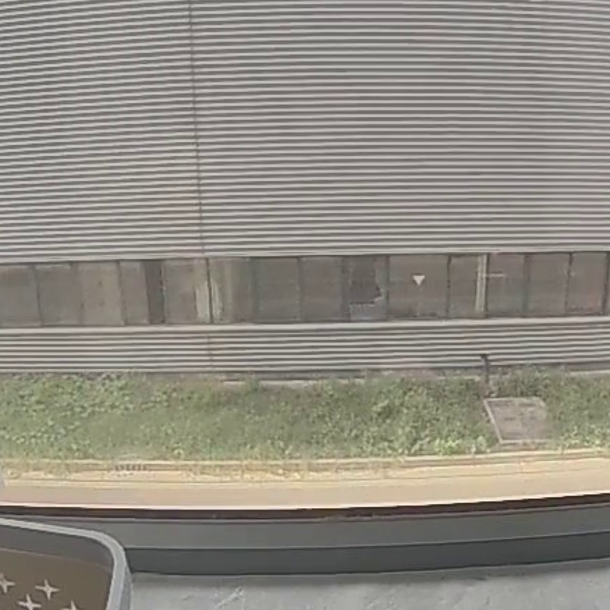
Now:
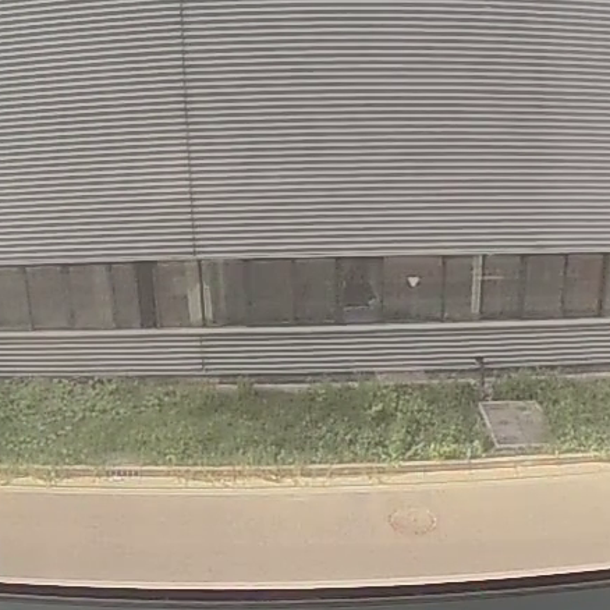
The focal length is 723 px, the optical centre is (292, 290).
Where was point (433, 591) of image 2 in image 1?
[443, 510]
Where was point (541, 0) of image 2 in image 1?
[528, 6]
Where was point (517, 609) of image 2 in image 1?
[515, 525]
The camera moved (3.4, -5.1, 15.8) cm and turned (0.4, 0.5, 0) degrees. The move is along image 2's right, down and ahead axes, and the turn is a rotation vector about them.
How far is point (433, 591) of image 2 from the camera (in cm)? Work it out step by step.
Match in image 1: (443, 510)
Lens distortion: too large to triangulate
Estimated depth ≈ 87.5 cm
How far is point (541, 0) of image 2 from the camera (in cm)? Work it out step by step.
Match in image 1: (528, 6)
Lens distortion: too large to triangulate
Estimated depth ≈ 66.5 cm
